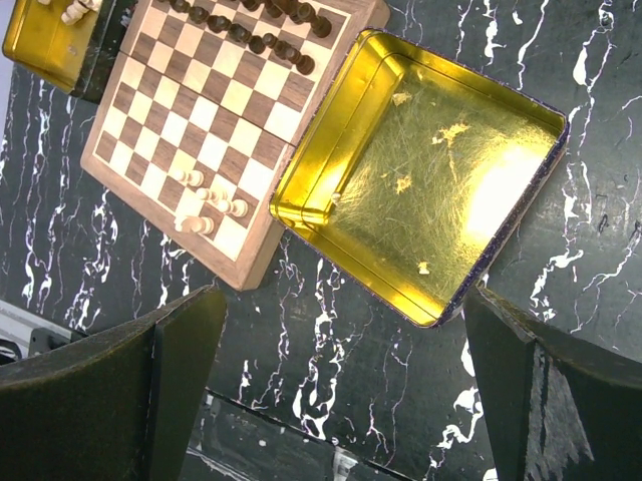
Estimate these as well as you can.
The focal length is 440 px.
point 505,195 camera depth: 31.4 centimeters.
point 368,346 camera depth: 37.0 centimeters.
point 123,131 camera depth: 50.7 centimeters.
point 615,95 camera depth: 28.3 centimeters.
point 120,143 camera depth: 50.9 centimeters.
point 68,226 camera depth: 59.6 centimeters.
